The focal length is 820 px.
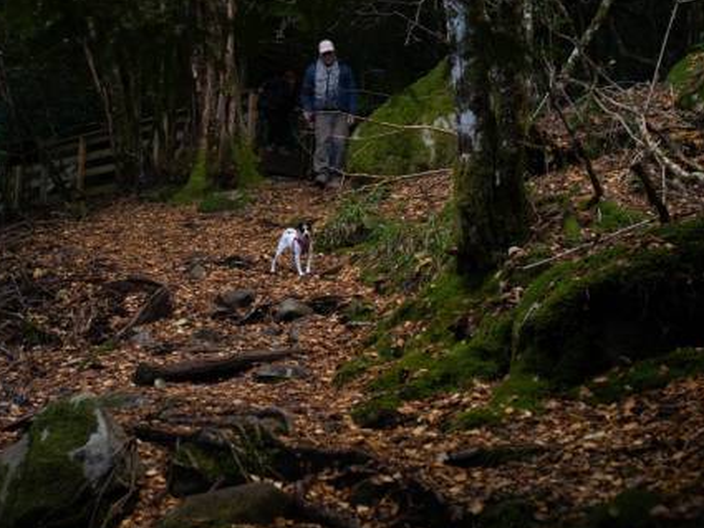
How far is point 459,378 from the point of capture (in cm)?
593

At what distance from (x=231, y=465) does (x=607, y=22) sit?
1353cm

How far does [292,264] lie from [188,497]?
18.3ft

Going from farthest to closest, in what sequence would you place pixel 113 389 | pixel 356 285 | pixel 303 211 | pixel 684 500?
1. pixel 303 211
2. pixel 356 285
3. pixel 113 389
4. pixel 684 500

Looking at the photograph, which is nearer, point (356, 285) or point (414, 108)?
point (356, 285)

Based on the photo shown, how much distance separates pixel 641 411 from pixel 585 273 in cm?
113

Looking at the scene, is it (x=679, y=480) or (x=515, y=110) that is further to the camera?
(x=515, y=110)

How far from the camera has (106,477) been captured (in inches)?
194

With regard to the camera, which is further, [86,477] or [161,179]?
[161,179]

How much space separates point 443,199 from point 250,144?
6.05 m

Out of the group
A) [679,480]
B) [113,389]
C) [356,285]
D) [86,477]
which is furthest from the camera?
[356,285]

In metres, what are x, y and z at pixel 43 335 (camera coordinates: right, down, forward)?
(-3.29, 0.76, 8.55)

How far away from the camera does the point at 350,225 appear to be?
10.6 m

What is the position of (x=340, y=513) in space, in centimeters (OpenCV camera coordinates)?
(-7, 137, 451)

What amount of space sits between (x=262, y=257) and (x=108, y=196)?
6.85 meters

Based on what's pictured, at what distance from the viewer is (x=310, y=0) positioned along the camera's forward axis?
3.38m

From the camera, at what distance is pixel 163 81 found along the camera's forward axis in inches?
144

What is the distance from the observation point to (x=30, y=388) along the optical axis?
281 inches

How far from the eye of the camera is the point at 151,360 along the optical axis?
7658 millimetres

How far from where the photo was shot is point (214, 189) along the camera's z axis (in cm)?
1428

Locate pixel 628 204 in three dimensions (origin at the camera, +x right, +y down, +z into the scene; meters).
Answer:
(2.42, -0.53, 7.42)

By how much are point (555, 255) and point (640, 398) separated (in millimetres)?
1578

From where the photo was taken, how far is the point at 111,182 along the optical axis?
60.6 ft
